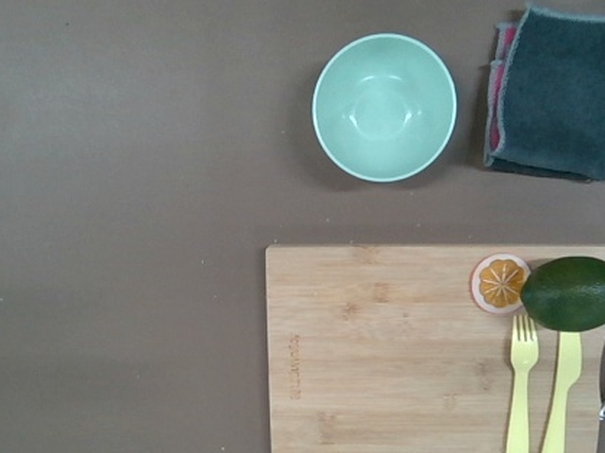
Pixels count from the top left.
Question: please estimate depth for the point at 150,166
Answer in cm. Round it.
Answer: The camera is 55 cm from the point at 150,166.

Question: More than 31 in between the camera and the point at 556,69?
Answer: no

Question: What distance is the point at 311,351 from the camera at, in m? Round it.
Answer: Looks like 0.55 m.

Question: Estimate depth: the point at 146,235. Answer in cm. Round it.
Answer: I'd say 56 cm.

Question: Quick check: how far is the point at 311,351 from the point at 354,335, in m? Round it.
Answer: Around 0.05 m.

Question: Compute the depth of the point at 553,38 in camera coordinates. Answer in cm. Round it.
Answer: About 50 cm.

